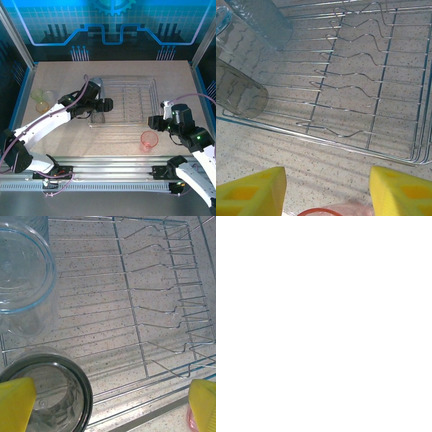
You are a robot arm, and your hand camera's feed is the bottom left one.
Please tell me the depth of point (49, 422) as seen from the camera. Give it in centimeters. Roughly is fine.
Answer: 11 cm
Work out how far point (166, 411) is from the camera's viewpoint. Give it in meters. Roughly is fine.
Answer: 0.31 m
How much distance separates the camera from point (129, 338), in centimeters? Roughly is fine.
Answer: 31 cm
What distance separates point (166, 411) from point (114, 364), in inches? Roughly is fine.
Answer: 5 in
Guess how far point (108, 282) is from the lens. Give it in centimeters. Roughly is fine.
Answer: 31 cm
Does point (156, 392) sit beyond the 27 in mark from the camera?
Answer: no
